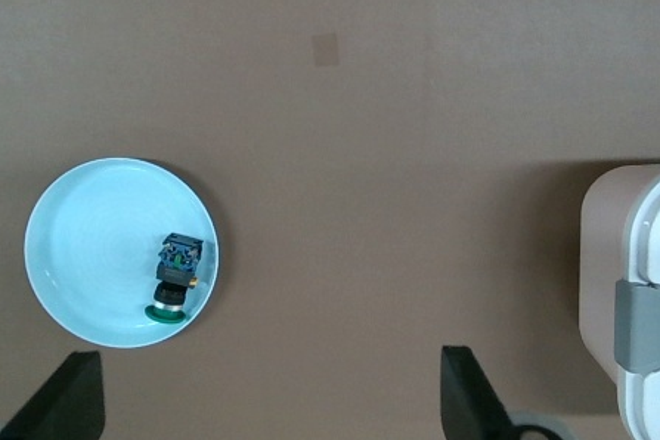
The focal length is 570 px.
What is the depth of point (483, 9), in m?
0.53
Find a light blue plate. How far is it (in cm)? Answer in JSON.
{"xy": [78, 254], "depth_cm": 55.5}
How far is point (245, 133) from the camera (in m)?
0.55
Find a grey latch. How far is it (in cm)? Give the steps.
Pixel: (643, 327)
Endpoints: (644, 284), (644, 375)
Span in pixels = 375 - 284 = 91 px
Actual span: about 6.5 cm
Distance from the camera = focal length * actual span / span in pixels = 570 * 6.5 / 91 = 40.7 cm
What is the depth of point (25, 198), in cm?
55.4
